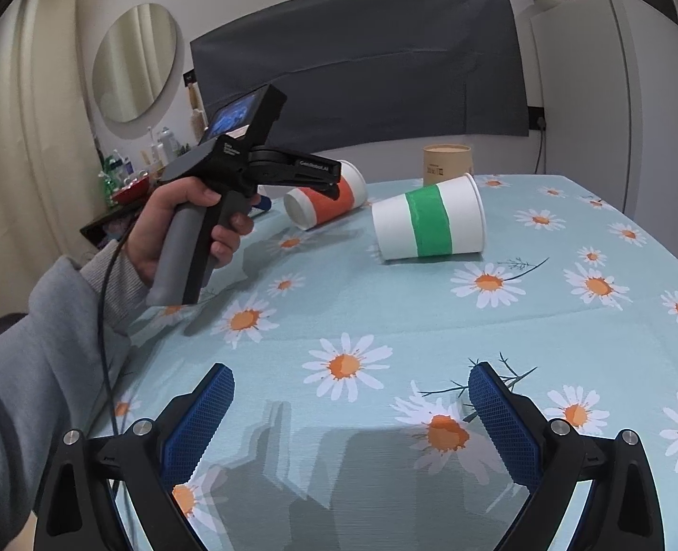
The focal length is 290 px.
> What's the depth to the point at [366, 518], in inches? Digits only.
3.7
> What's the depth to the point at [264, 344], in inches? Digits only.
8.1
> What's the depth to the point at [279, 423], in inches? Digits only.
5.8
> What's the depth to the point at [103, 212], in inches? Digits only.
39.6
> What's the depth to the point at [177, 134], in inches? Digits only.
38.4
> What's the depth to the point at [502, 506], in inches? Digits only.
3.2
